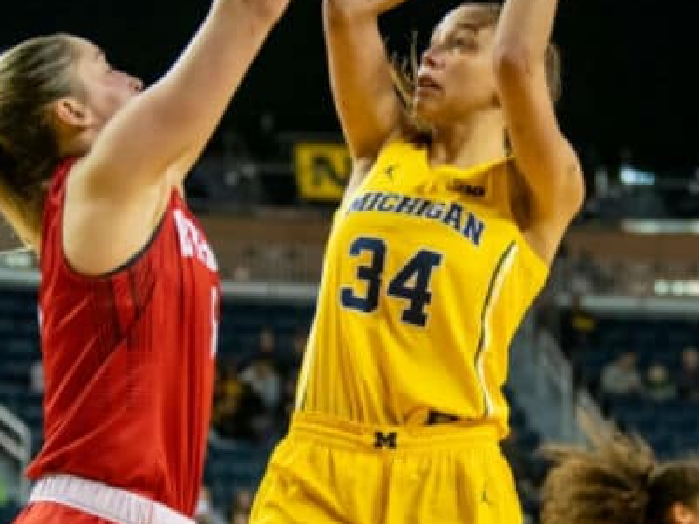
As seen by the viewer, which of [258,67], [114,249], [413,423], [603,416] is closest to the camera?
[114,249]

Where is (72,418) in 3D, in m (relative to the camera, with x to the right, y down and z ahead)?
(-0.51, 0.29, 4.11)

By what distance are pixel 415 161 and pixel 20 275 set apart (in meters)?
22.0

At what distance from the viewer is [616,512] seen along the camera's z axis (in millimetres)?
7636

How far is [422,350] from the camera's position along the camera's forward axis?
4940mm

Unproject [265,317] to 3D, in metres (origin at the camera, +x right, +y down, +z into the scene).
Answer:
(-1.01, 0.67, 26.92)

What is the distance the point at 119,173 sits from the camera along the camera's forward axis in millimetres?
3965

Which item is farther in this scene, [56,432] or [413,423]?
[413,423]

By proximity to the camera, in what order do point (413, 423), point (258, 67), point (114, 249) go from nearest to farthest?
point (114, 249) → point (413, 423) → point (258, 67)

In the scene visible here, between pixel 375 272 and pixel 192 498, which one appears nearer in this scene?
pixel 192 498

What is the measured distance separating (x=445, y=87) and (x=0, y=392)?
18928 mm

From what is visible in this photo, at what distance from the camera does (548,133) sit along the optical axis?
4983mm

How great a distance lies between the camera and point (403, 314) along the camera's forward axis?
495cm

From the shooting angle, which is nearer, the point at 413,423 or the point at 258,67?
the point at 413,423

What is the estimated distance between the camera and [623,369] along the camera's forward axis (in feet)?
86.9

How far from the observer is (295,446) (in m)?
4.96

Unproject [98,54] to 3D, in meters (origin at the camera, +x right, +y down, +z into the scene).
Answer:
(-0.49, -0.40, 4.38)

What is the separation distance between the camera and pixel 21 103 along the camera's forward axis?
14.0 ft

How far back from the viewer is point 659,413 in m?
25.9

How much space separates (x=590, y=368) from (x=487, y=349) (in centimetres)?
2243

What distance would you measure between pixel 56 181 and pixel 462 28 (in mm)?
1392

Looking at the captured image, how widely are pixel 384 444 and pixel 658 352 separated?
23270mm

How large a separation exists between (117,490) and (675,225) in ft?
85.5
